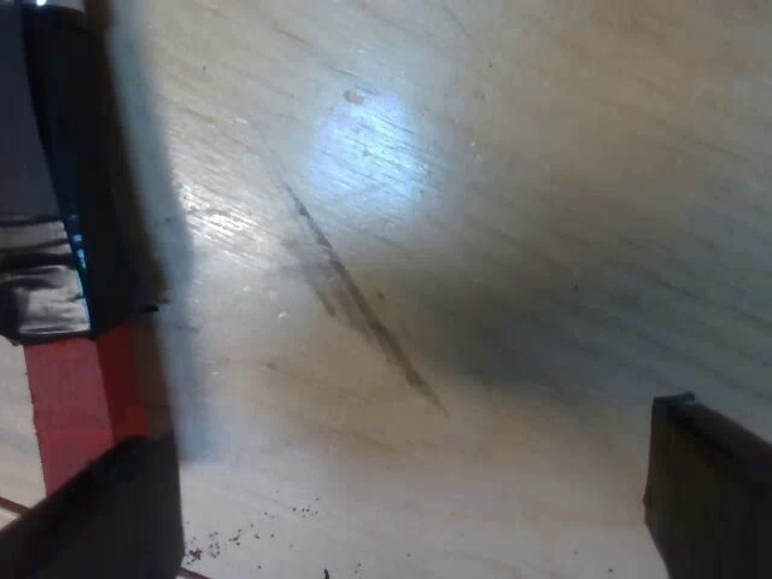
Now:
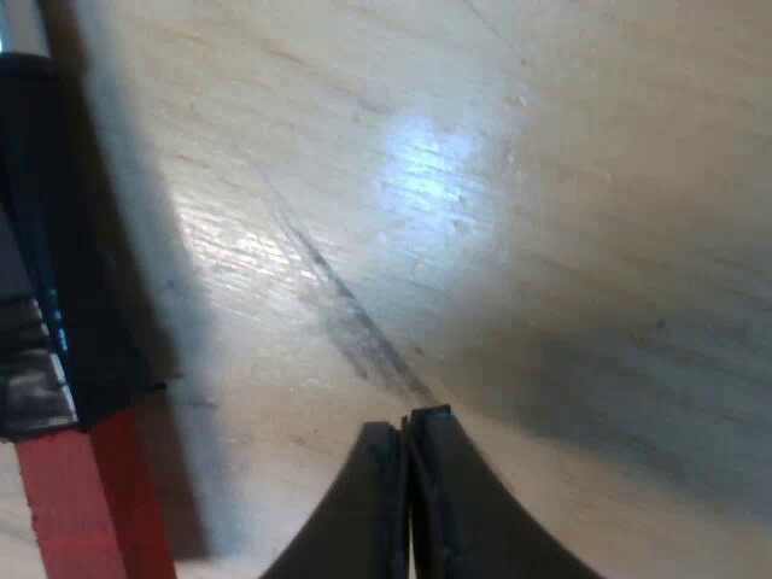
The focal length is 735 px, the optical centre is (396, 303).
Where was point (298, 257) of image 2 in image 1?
[285, 208]
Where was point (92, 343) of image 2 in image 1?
[103, 265]
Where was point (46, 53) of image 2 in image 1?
[81, 8]
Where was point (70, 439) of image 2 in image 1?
[79, 346]
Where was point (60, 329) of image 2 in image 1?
[80, 250]
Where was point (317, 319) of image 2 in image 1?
[297, 262]
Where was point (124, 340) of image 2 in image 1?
[128, 266]
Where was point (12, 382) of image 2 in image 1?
[32, 292]
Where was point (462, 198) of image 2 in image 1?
[429, 172]
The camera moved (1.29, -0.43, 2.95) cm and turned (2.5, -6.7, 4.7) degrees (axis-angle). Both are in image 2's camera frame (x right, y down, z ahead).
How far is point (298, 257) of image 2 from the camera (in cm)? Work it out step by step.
In image 1: (285, 208)
Lens distortion: small
Without the rotation = (285, 208) rotated by (-2.5, 6.7, -4.7) degrees = (366, 247)
Parallax in x = 366 - 298 = 68 px
Pixels from centre = 366 - 396 = -30 px
Depth = (focal length · move right - pixels from centre · move ahead) / parallax = (735 · 1.29 - (-30) · 2.95) / 68 = (948.15 - (-88.5)) / 68 = 1036.65 / 68 = 15.2 cm
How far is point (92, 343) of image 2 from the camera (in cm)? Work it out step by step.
In image 1: (103, 265)
Lens distortion: small
Without the rotation = (103, 265) rotated by (-2.5, 6.7, -4.7) degrees = (198, 318)
Parallax in x = 198 - 92 = 106 px
Pixels from centre = 198 - 396 = -198 px
Depth = (focal length · move right - pixels from centre · move ahead) / parallax = (735 · 1.29 - (-198) · 2.95) / 106 = (948.15 - (-584.1)) / 106 = 1532.25 / 106 = 14.5 cm
